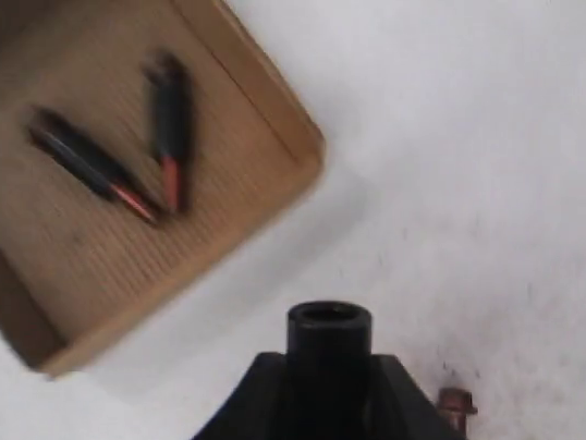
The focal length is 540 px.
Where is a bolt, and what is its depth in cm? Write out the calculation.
Position in the image: (454, 407)
Edge pixels: (438, 400), (470, 415)
Size in pixels = sqrt((470 - 438)^2 + (415 - 400)^2) = 35 px
Real size ≈ 1.3 cm
Depth = focal length * real size / size in pixels = 540 * 1.3 / 35 = 20.1 cm
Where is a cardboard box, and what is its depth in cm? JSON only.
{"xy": [68, 271], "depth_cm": 21.6}
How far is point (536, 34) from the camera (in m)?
0.216
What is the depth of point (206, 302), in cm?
22.0
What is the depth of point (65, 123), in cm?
21.0
